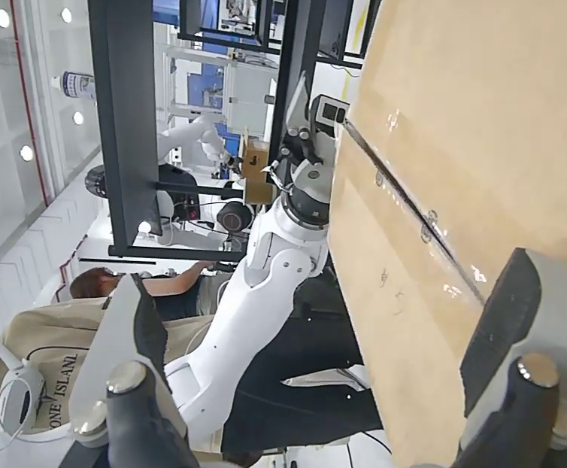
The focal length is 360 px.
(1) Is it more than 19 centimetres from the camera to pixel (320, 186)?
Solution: Yes.
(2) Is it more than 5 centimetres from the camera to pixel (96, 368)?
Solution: Yes.
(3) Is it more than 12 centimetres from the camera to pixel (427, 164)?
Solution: Yes.
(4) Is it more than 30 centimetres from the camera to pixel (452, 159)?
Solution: No.
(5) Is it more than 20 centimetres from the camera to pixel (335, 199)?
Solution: Yes.
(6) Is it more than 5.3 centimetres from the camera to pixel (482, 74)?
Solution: Yes.
